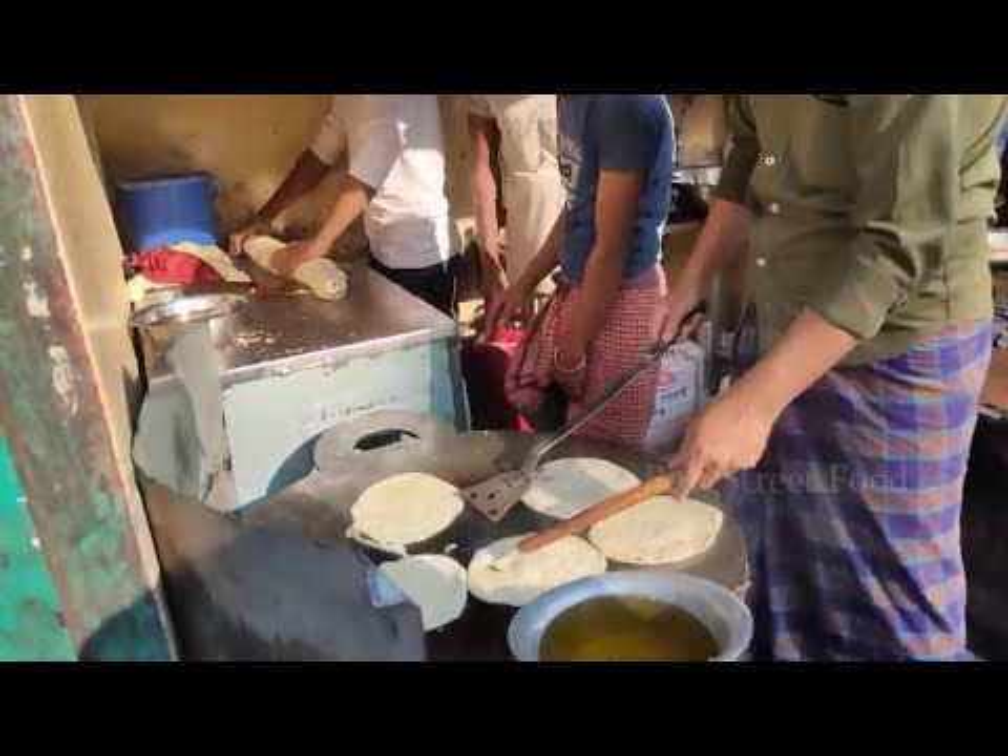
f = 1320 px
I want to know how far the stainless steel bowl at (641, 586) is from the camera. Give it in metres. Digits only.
1.762

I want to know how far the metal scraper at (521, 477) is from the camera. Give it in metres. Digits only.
2.123

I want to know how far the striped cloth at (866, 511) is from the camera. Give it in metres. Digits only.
2.057

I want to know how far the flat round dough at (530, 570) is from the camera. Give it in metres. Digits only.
1.916

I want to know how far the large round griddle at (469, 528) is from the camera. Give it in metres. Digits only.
2.036

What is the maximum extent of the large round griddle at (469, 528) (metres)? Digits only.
0.780

